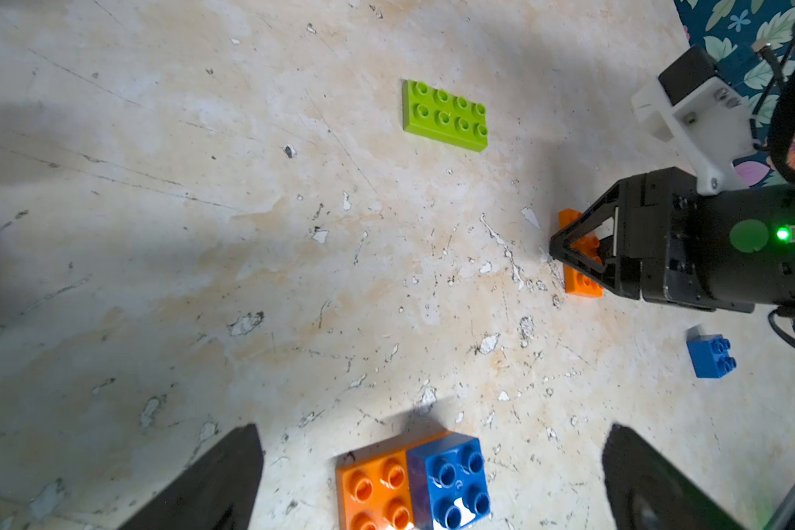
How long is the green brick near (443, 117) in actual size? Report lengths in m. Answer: 0.062 meters
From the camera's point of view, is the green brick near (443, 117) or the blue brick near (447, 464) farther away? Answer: The green brick
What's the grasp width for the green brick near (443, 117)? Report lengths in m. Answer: 0.033 meters
